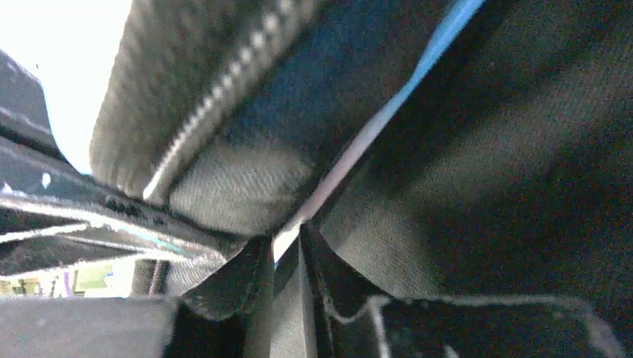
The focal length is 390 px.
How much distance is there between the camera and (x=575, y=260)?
0.09 m

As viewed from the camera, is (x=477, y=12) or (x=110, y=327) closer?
(x=110, y=327)

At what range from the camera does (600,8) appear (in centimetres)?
9.5

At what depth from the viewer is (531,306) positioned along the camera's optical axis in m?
0.04

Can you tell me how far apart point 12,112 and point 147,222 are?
0.04 metres

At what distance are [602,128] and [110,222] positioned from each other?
0.392 ft

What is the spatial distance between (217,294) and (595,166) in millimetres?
89

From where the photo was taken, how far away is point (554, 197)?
0.10 m

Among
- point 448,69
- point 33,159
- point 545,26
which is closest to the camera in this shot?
point 33,159

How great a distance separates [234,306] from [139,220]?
0.141 feet

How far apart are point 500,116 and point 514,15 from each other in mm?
28

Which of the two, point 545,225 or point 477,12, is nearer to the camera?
point 545,225

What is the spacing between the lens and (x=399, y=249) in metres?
0.14

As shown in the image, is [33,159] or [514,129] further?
[514,129]

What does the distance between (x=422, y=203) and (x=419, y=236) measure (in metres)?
0.01

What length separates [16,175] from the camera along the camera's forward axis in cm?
8.2

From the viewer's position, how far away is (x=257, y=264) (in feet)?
0.32

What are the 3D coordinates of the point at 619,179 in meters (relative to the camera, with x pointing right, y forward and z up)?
(0.066, 0.088, 0.000)

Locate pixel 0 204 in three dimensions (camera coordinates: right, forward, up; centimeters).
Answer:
(-7.0, 8.1, -0.6)

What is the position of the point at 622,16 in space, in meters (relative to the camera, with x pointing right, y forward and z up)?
(0.068, 0.091, 0.036)

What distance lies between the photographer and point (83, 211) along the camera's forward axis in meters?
0.09

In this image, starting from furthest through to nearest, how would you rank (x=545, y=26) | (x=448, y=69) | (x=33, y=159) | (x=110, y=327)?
(x=448, y=69)
(x=545, y=26)
(x=33, y=159)
(x=110, y=327)

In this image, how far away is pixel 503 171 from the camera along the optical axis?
0.11 m
